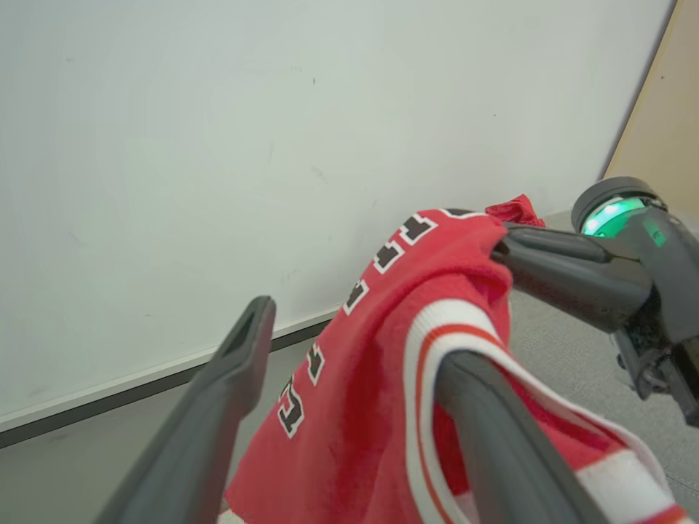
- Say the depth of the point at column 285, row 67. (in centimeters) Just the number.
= 60.0
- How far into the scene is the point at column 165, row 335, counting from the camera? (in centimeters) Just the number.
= 68.2
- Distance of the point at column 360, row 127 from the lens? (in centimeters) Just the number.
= 73.9
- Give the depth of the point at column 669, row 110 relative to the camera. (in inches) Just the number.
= 47.1
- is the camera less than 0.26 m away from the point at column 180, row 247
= nope
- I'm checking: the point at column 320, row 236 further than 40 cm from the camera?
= yep
